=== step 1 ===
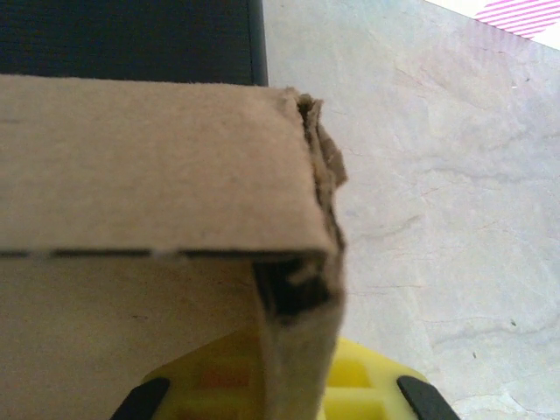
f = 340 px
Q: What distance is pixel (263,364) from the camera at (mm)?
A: about 68 millimetres
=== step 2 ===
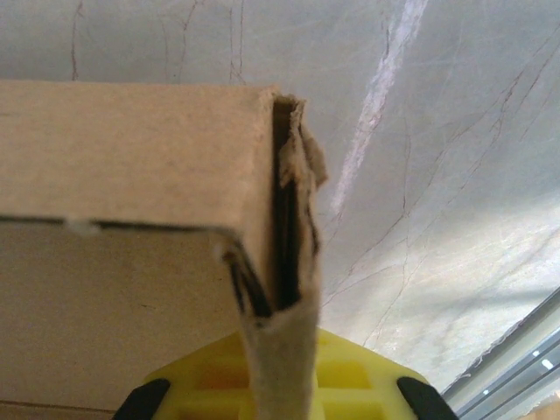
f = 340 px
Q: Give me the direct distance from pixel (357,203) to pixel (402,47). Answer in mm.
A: about 53 millimetres
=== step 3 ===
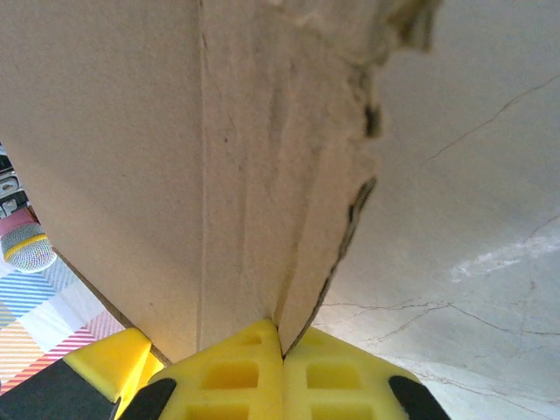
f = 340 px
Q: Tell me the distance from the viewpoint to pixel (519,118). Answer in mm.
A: about 68 millimetres
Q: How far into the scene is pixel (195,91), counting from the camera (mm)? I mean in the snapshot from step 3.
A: about 110 millimetres
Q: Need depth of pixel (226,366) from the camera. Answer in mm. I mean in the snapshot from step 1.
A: about 71 millimetres
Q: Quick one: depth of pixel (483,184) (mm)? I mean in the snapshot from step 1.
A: about 373 millimetres
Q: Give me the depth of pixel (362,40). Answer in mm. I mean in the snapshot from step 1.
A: about 352 millimetres
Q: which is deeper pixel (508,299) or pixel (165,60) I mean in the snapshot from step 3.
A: pixel (165,60)
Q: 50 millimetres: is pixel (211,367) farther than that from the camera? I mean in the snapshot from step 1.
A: yes
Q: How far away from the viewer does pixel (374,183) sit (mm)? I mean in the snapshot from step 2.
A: about 119 millimetres
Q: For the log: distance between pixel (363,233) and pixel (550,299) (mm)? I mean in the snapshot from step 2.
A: about 133 millimetres
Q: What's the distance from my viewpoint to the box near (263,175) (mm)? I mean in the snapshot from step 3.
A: about 104 millimetres
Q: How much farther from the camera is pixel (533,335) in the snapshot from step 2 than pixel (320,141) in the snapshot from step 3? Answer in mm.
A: 120 millimetres
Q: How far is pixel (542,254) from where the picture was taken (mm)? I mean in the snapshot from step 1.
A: about 384 millimetres
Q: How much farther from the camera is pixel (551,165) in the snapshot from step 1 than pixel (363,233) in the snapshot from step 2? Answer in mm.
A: 269 millimetres
